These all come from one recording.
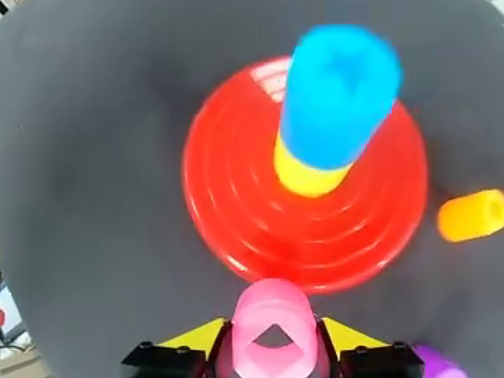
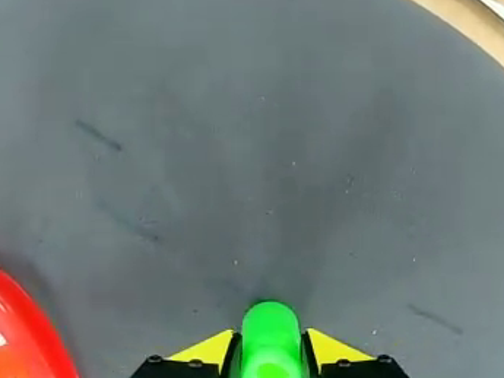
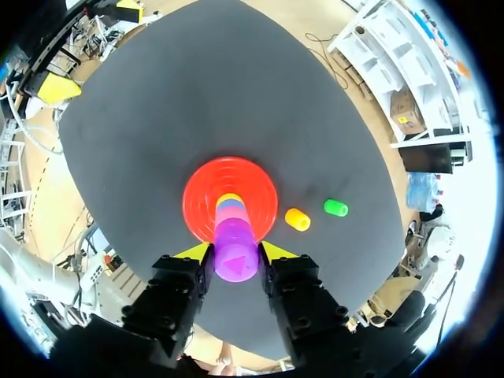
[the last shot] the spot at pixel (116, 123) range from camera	27.0 cm
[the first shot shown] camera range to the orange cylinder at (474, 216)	15.2 cm
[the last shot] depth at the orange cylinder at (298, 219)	27.0 cm
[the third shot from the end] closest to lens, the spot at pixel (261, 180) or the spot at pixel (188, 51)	the spot at pixel (261, 180)
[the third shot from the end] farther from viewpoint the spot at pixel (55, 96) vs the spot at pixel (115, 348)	the spot at pixel (55, 96)
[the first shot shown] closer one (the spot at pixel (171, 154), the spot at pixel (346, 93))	the spot at pixel (346, 93)
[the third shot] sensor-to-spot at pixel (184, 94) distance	28.0 cm
